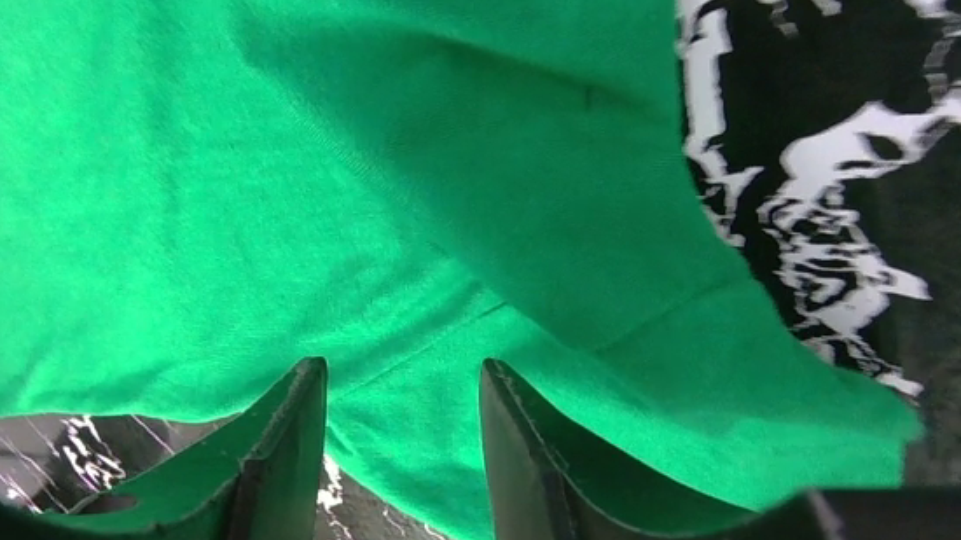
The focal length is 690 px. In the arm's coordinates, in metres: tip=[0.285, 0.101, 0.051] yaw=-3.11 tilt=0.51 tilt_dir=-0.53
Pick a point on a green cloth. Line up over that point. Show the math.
Green cloth: at (198, 123)
Spot straight below the gripper: (472, 273)
Error right in the image ≈ -0.085 m
Error up in the image ≈ 0.028 m
Image right, in the arm's axes = (cos(yaw), sin(yaw)) = (cos(-3.11), sin(-3.11)) = (-1.000, -0.032)
Image up, in the arm's axes = (-sin(yaw), cos(yaw)) = (0.032, -1.000)
Move = error right × image right + error up × image up = -0.085 × (-1.000, -0.032) + 0.028 × (0.032, -1.000) = (0.086, -0.025) m
Target = tip + move = (0.285, 0.101) + (0.086, -0.025) = (0.371, 0.076) m
Length of the move = √(0.086² + (-0.025)²) = 0.090 m
Lined up before moving (within 0.02 m)? 0.090 ≥ 0.02, so no
